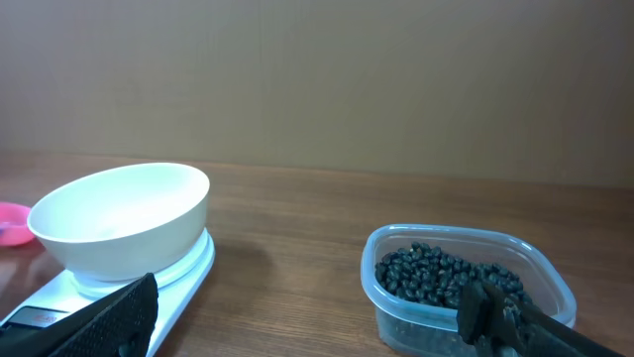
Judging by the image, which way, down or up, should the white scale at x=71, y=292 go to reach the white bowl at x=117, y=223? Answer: up
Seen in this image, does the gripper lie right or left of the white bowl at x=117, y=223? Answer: right
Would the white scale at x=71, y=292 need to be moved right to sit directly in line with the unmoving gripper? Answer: yes
